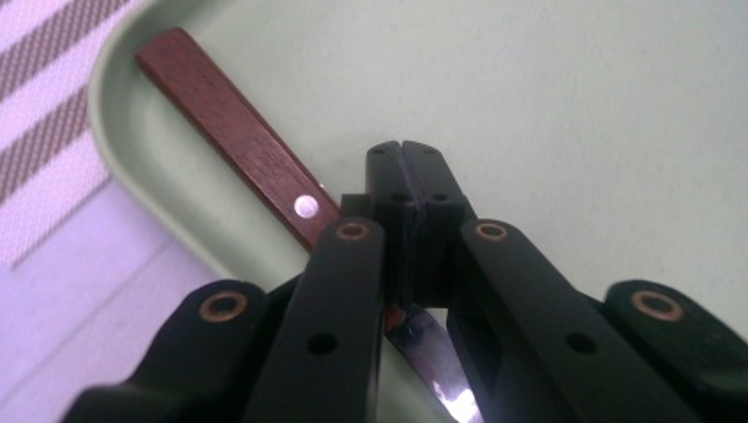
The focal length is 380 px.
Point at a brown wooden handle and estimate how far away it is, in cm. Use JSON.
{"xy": [239, 134], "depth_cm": 10.5}
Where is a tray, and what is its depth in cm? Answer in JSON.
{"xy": [572, 106], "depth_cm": 11.9}
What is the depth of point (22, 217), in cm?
10.3
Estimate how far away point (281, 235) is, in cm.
10.7
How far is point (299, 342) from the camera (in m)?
0.054
